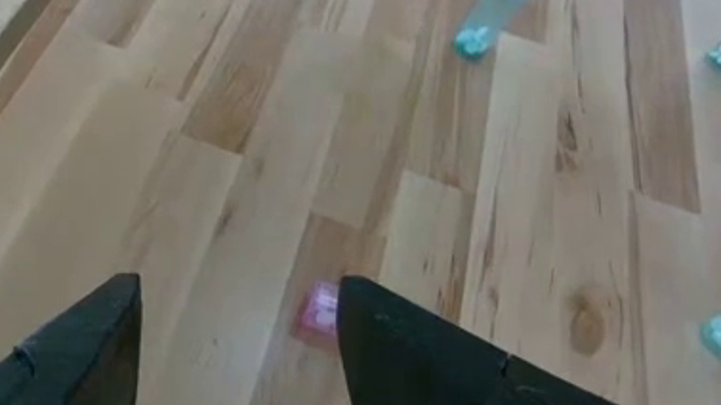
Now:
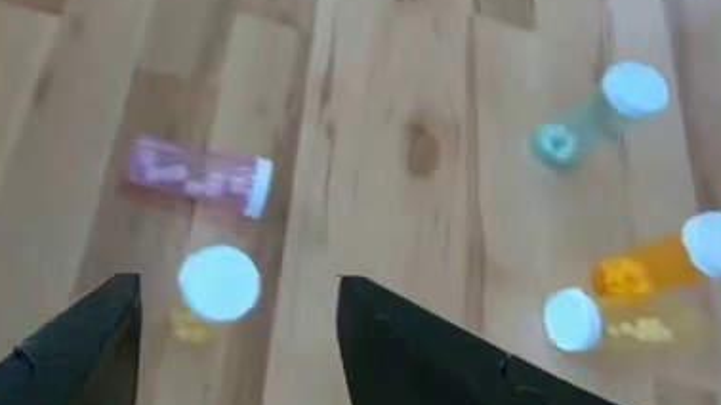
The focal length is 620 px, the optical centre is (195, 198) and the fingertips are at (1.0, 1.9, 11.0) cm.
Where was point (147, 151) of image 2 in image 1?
[320, 295]
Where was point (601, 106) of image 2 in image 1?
out of view
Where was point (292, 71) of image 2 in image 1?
[456, 231]
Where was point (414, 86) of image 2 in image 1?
[577, 260]
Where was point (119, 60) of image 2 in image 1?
[295, 202]
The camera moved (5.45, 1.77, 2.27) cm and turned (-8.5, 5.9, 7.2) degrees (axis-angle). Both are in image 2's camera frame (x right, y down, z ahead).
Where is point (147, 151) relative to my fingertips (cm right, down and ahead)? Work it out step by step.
In image 1: (320, 295)
Lens distortion: small
With the camera's turn undone = (320, 295) rotated by (8.5, -5.9, -7.2) degrees = (259, 190)
Parallax in x = 259 - 147 = 112 px
Pixels from centre = 259 - 195 = 64 px
Depth = (focal length * move right - pixels from centre * move ahead) / parallax = (620 * 5.45 - 64 * 2.27) / 112 = (3379 - 145.28) / 112 = 3233.72 / 112 = 28.9 cm
Right of the camera = (x - centre x) * depth / focal length = (147 - 195) * 28.9 / 620 = -2.2 cm
Down from the camera = (y - centre y) * depth / focal length = (151 - 198) * 28.9 / 620 = -2.2 cm
From the fingertips = (right, down, depth) - fingertips = (-2.2, -2.2, 28.9) - (1.0, 1.9, 11.0) = (-3.2, -4.1, 17.9) cm
Between the fingers? no
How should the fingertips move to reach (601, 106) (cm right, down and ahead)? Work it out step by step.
In image 1: out of view, so can't triangulate
Depth ~ 28.8 cm
Right of the camera ~ 19.1 cm
Down from the camera ~ -4.3 cm
From the fingertips = (right, down, depth) - fingertips = (19.1, -4.3, 28.8) - (1.0, 1.9, 11.0) = (18.1, -6.2, 17.8) cm
Between the fingers? no
